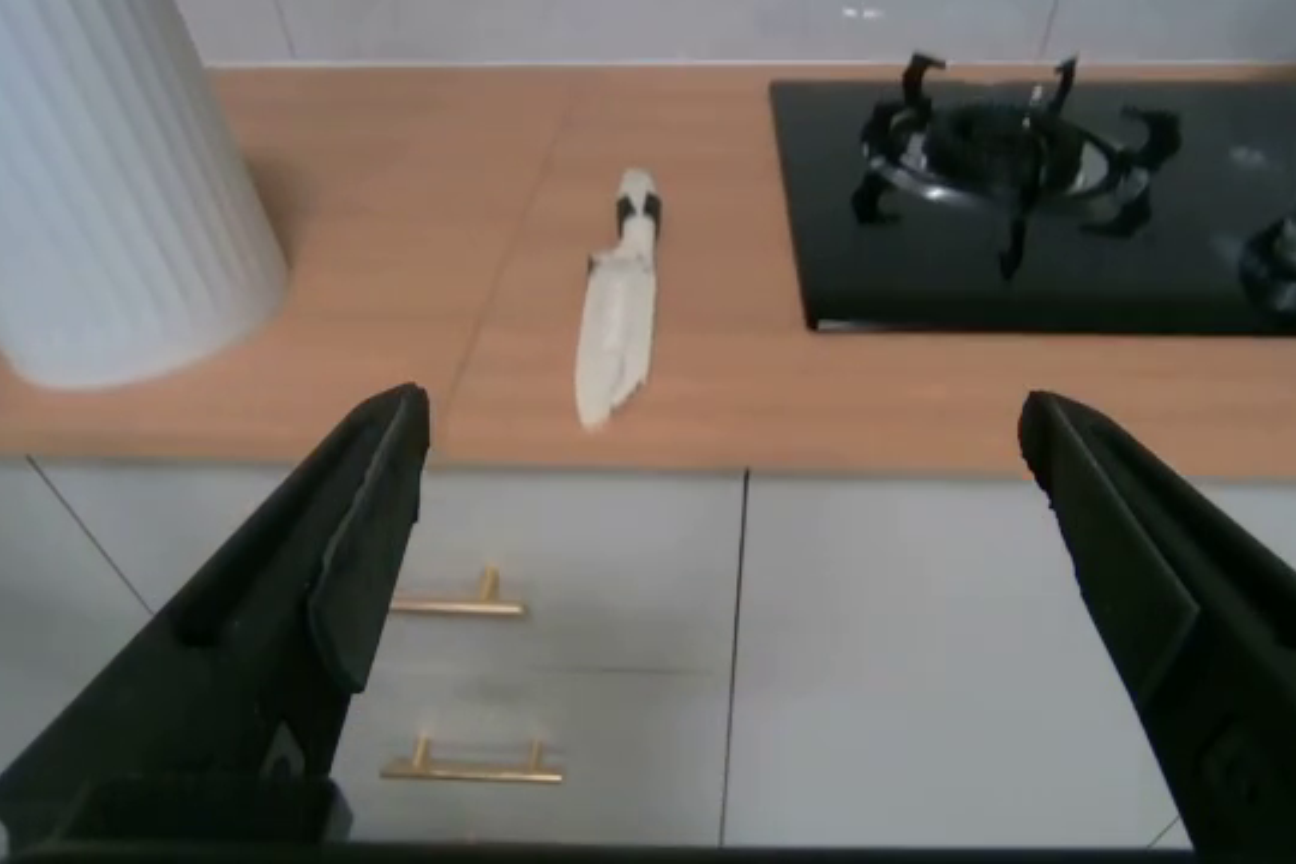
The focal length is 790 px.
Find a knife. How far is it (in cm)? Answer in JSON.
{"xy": [618, 337], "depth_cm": 42.5}
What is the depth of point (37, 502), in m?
0.452
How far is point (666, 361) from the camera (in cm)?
42.9
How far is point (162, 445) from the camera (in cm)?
39.6
